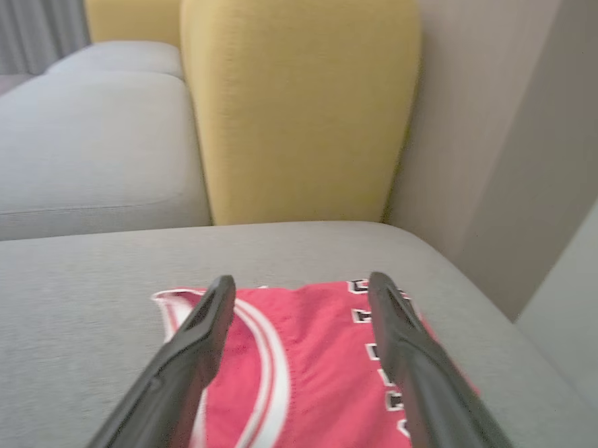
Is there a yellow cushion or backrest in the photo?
Yes, there is.
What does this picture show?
Two dark gripper fingers reach towards a red and white piece of fabric lying on a grey sofa with a yellow backrest behind it.
what is distance of the yellow backrest at (x=296, y=103) to the camera
Measure in mm. Leave out the unit.
465
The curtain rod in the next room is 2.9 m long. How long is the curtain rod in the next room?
2.9 m
Need depth of the surface at (x=130, y=230) from the camera. Measure in mm. Leave out the unit.
532
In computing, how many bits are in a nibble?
Four bits
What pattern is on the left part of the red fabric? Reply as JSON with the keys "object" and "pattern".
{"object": "red fabric", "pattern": "white stripes"}
